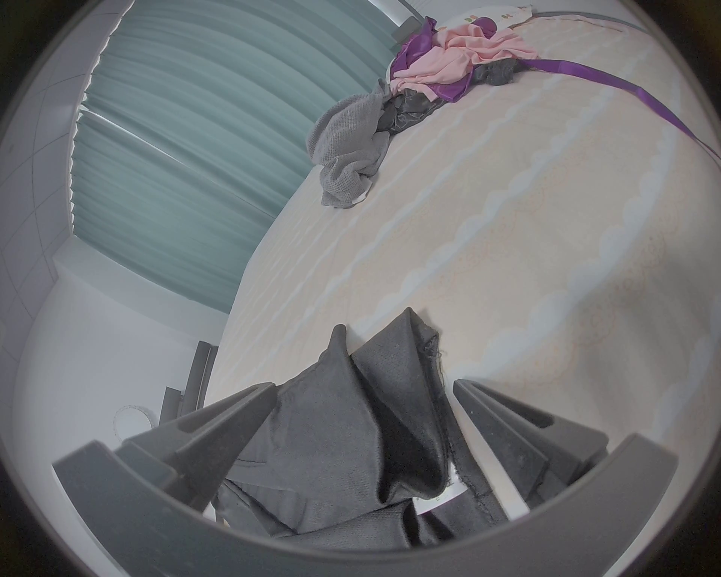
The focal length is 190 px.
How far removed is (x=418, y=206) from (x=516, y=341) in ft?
0.484

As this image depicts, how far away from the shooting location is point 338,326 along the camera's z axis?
0.178 m

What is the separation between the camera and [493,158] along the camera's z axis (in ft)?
0.421

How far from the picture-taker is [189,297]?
198.0 cm

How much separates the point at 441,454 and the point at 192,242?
7.653 ft

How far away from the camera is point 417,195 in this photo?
18.7 cm

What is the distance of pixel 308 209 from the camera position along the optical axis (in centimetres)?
52.3

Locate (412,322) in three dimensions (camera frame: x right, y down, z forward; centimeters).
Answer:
(3.4, 2.2, 12.1)

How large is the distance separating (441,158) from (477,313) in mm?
179

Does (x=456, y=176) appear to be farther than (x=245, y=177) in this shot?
No

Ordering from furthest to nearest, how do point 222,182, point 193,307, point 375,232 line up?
1. point 193,307
2. point 222,182
3. point 375,232

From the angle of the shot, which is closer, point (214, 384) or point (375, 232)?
point (375, 232)

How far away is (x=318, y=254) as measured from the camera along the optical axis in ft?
1.004

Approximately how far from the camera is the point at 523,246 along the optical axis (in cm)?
9.2

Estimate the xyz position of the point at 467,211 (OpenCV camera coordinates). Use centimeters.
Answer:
(8.3, -5.9, 13.2)

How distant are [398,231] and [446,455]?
0.178 m

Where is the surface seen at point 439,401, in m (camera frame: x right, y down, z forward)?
(0.043, 0.061, 0.092)

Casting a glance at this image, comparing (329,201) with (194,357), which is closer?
(329,201)

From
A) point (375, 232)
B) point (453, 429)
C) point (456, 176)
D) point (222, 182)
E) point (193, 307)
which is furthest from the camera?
point (193, 307)

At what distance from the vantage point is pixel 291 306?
11.77 inches

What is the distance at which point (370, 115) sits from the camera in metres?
0.274

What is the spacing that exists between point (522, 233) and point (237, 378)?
1.764ft

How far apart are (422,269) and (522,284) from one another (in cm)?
7.1
